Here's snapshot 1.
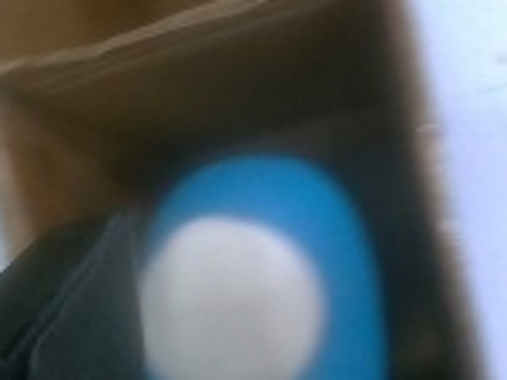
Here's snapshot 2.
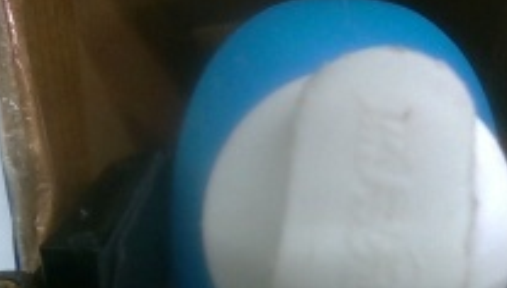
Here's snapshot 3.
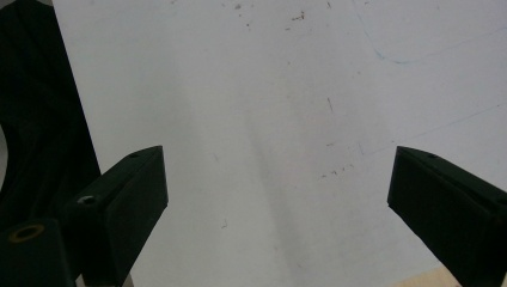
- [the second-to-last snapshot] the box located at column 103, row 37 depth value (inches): 5.0
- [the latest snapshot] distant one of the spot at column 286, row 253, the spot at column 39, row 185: spot at column 39, row 185
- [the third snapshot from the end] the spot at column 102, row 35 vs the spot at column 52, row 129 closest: spot at column 52, row 129
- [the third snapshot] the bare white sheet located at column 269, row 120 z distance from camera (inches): 10.2
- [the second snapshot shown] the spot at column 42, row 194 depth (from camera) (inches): 3.1
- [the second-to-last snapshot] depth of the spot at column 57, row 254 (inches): 2.5
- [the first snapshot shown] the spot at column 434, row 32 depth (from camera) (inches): 12.6
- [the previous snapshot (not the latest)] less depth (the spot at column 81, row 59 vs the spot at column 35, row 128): spot at column 35, row 128
